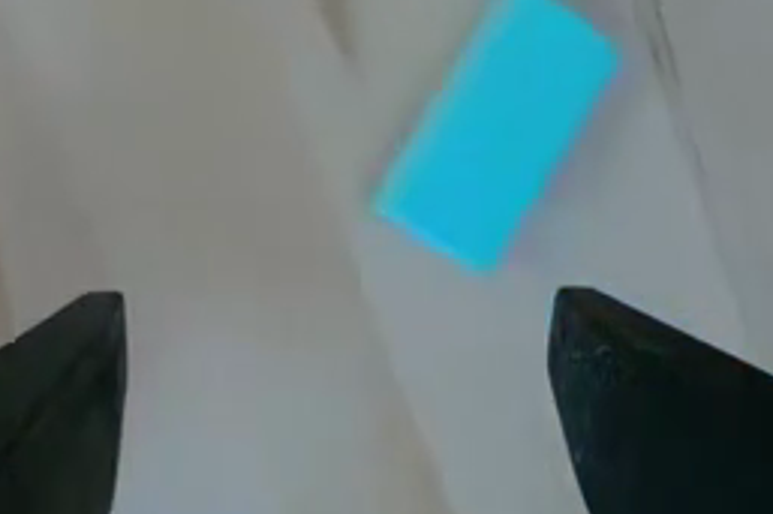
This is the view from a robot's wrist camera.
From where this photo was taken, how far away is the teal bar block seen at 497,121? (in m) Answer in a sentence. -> The camera is separated from the teal bar block seen at 497,121 by 0.220 meters.
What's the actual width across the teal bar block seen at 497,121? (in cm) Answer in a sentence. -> The breadth of the teal bar block seen at 497,121 is about 3.3 centimeters.
